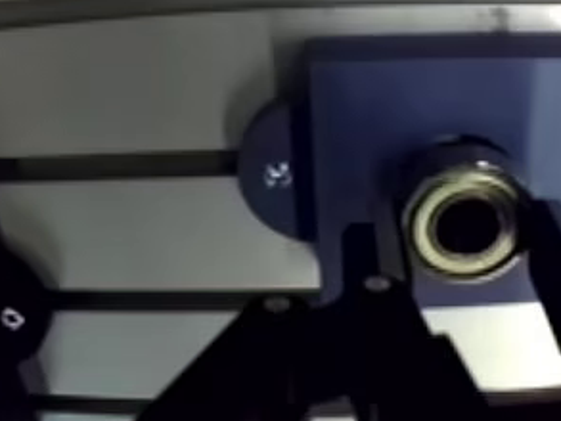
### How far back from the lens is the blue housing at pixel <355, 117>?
Roughly 18.1 cm

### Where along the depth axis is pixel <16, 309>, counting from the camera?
Roughly 23.8 cm

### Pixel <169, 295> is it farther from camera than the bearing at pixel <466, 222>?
Yep

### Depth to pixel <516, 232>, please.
Roughly 17.5 cm

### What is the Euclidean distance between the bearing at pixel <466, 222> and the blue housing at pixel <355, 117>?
Roughly 3.8 cm

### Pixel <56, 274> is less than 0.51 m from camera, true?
Yep

